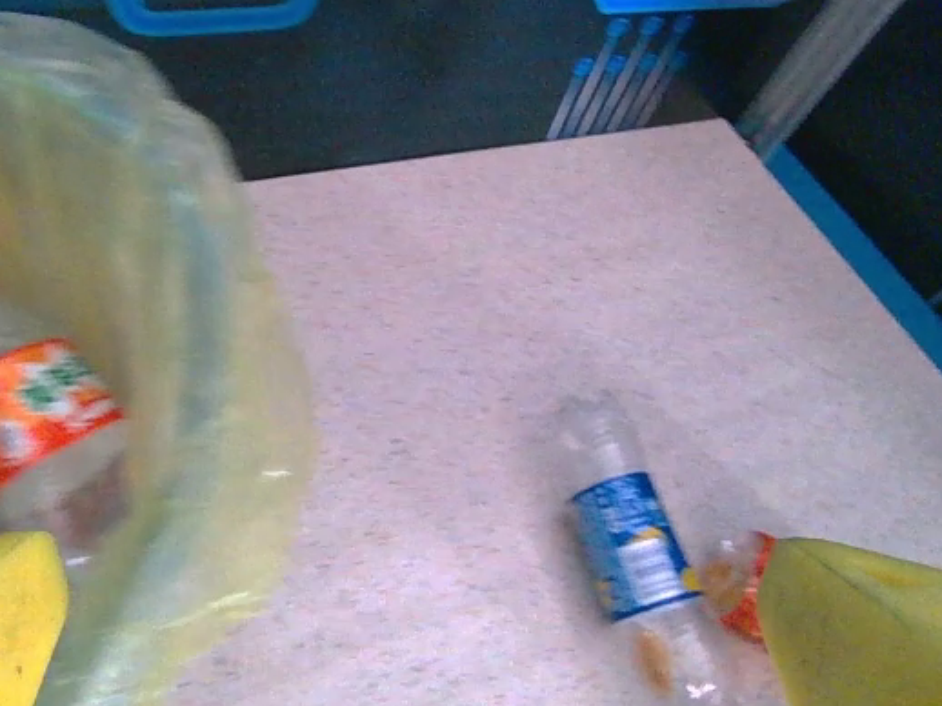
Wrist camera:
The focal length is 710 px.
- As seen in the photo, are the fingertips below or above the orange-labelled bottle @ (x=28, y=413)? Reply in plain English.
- The fingertips appear below the orange-labelled bottle @ (x=28, y=413) in the photo.
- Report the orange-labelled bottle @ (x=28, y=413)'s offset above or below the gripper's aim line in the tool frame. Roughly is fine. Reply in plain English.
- Shift 3in down.
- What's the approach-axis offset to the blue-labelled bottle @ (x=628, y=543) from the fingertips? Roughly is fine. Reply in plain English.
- Approx. 10in.
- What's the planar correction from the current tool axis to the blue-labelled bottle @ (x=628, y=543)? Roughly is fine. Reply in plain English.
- You'd move 5in to the right and 9in down.
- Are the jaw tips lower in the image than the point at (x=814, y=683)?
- No.
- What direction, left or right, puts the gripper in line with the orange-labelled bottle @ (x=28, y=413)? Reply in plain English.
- Going by the photo, left.
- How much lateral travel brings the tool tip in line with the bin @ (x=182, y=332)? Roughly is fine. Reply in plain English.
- About 2in to the left.
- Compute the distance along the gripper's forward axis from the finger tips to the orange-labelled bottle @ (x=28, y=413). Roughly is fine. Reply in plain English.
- Close to 5in.
